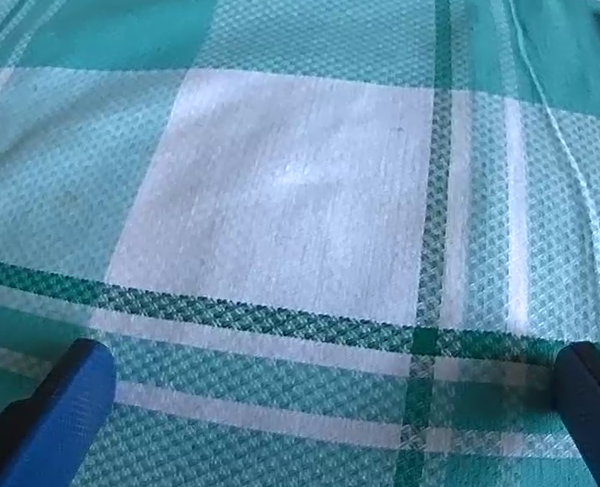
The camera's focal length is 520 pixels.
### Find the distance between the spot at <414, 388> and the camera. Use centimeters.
Its depth is about 11.1 centimeters.

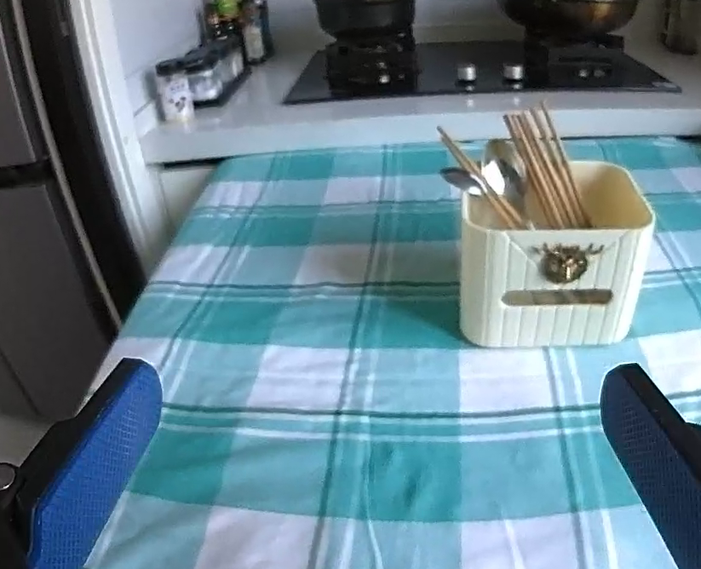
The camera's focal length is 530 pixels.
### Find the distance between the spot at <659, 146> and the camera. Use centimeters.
Its depth is about 74.2 centimeters.

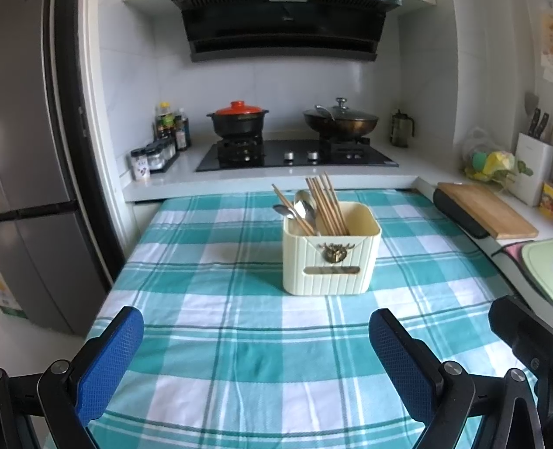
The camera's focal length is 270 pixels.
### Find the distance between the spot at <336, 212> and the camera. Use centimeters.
Its depth is about 50.8 centimeters.

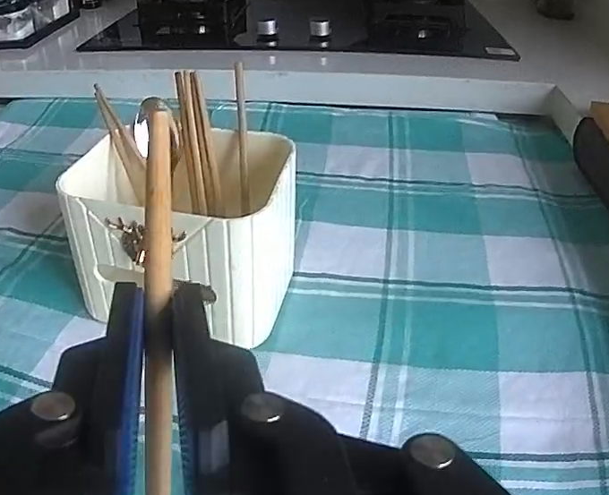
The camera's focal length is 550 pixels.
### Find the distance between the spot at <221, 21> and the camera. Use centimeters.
Its depth is about 94.8 centimeters.

